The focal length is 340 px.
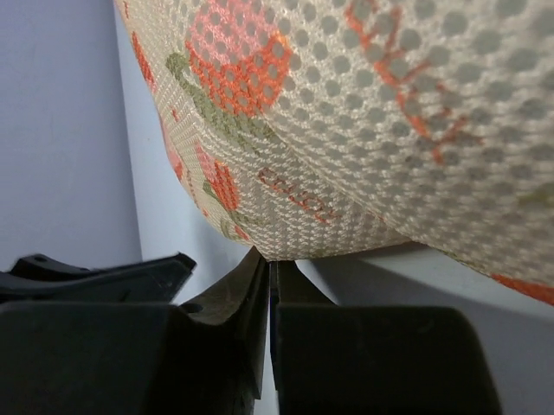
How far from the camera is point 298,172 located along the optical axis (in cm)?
7.8

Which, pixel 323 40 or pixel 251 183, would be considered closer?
pixel 323 40

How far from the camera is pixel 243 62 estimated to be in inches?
2.47

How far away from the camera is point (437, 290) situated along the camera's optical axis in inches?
3.72

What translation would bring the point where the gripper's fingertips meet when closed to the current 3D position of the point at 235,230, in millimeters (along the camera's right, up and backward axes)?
(-11, 10, 35)

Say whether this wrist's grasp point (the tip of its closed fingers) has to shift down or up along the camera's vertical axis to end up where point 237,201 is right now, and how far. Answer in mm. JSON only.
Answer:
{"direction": "up", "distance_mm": 20}

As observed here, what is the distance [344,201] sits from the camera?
0.081 metres

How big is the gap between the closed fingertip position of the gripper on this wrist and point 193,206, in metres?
0.154

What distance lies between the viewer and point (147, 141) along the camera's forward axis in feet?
1.375

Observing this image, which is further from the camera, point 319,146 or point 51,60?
point 51,60

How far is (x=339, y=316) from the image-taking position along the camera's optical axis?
0.034m

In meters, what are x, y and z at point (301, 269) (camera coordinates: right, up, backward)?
(0.008, -0.028, -0.152)

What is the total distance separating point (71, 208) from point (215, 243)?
1.410 feet

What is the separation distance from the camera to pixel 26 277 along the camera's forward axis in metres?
0.221

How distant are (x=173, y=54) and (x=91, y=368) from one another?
0.073 metres

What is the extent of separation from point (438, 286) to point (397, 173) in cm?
5.2

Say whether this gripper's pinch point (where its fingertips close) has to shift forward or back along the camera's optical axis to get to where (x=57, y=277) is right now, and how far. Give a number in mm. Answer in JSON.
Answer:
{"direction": "forward", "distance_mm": 71}

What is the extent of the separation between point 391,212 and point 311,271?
86mm

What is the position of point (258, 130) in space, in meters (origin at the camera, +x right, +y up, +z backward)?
(-0.005, 0.016, -0.072)

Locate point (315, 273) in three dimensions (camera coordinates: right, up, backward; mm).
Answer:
(13, -29, -144)

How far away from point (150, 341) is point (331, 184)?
5.2cm

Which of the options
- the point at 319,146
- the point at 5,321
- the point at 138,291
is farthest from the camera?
the point at 138,291

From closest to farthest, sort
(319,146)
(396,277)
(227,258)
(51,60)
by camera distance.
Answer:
(319,146)
(396,277)
(227,258)
(51,60)

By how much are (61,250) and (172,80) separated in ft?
1.909

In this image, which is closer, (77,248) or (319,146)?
(319,146)

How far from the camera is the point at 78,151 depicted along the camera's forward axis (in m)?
0.557

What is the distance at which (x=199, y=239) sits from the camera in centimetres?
28.3
